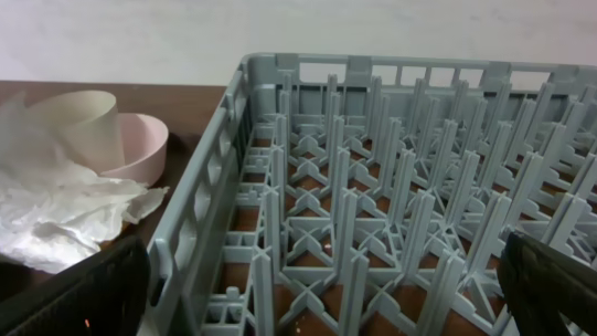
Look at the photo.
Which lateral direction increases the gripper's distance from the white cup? right
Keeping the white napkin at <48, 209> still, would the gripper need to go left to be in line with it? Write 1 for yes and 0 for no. 1
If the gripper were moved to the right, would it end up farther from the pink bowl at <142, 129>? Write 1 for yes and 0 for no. 1
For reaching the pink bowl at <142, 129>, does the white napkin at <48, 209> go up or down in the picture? up
